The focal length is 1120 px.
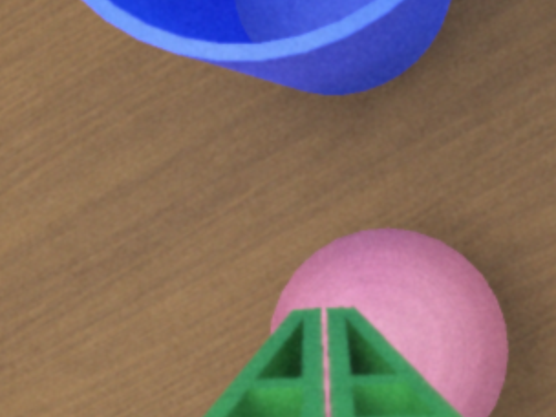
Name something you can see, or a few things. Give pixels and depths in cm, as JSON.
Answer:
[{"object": "ball", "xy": [412, 311], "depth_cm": 24.3}]

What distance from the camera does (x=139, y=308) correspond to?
0.312 m

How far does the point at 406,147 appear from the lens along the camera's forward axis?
0.300 meters

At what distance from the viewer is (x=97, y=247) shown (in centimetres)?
31.6

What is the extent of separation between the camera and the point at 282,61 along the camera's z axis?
0.675 feet

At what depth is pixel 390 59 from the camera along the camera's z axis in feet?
0.853
